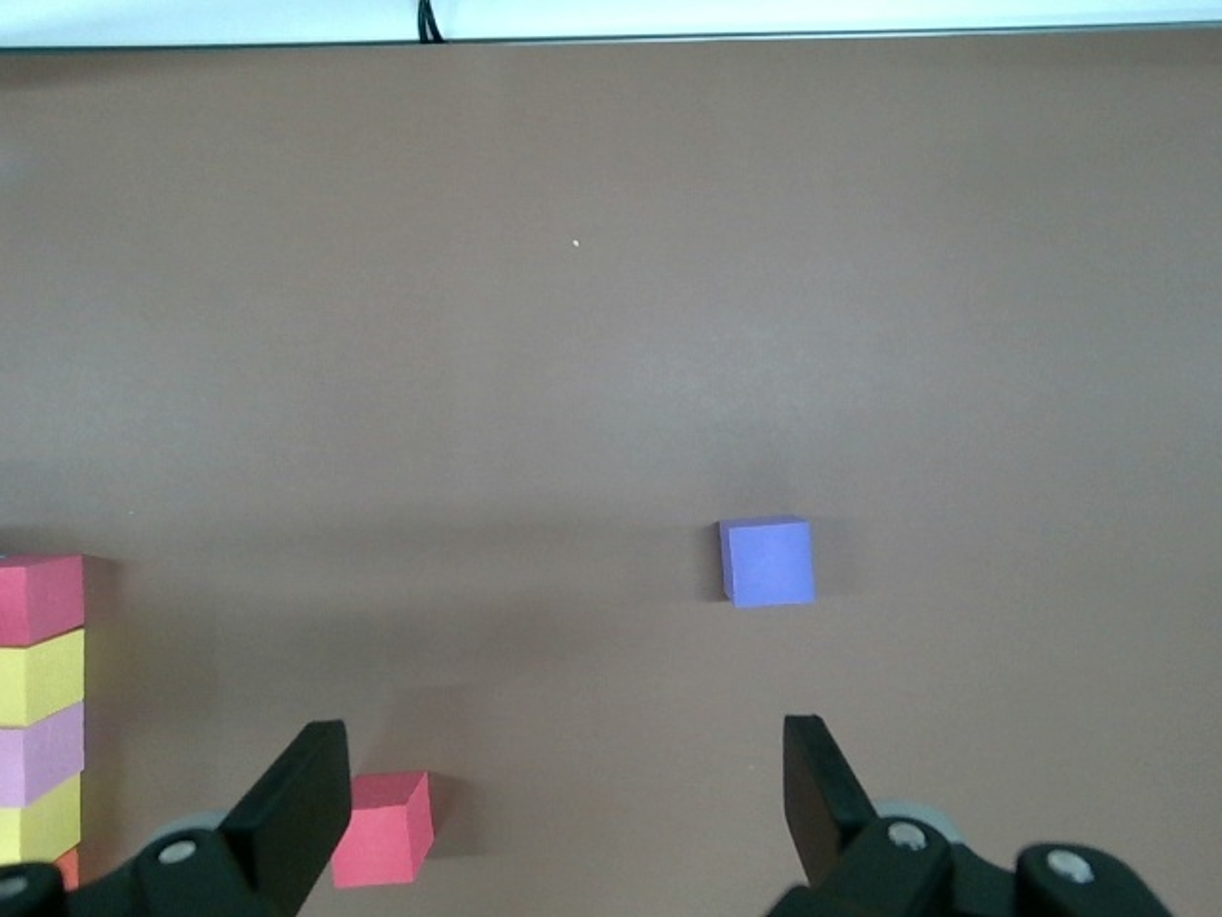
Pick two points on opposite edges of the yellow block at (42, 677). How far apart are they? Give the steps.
Actual size ≈ 6.0 cm
Edge pixels: (42, 642), (42, 719)
Apparent size = 719 − 642 = 77 px
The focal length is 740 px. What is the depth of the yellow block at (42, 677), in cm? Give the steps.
Distance from the camera = focal length × actual size ÷ apparent size = 740 × 6.0 ÷ 77 = 57.7 cm
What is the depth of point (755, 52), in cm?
59.3
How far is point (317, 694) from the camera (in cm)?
61.1
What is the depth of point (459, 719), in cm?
61.0
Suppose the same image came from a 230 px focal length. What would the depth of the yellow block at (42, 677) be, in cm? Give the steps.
Distance from the camera = focal length × actual size ÷ apparent size = 230 × 6.0 ÷ 77 = 17.9 cm
